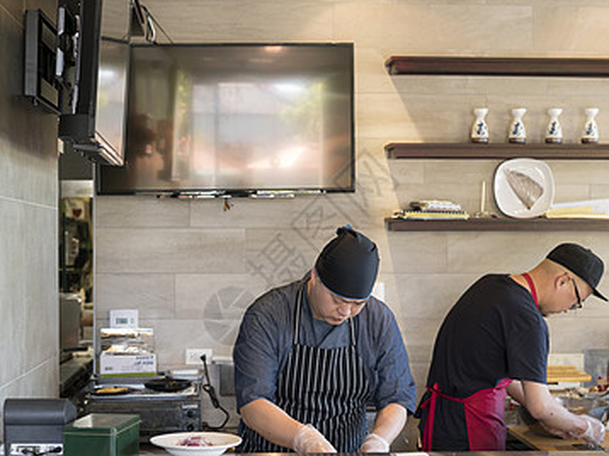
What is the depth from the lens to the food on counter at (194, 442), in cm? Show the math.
Edges: (178, 443), (212, 443)
Physical size parallel to the image plane ≈ 8.5 cm
Apparent size = 212 - 178 = 34 px
Focal length ≈ 830 px
Distance = focal length * physical size / apparent size = 830 * 8.5 / 34 = 207.5 cm
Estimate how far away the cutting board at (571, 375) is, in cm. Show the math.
Edges: (546, 377), (591, 376)
Physical size parallel to the image plane ≈ 22.6 cm
Apparent size = sqrt((591 - 546)^2 + (377 - 376)^2) = 45 px
Distance = focal length * physical size / apparent size = 830 * 22.6 / 45 = 416.8 cm
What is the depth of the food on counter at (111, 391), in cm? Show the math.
Edges: (94, 390), (131, 390)
Physical size parallel to the image plane ≈ 17.0 cm
Apparent size = 131 - 94 = 37 px
Distance = focal length * physical size / apparent size = 830 * 17.0 / 37 = 381.4 cm
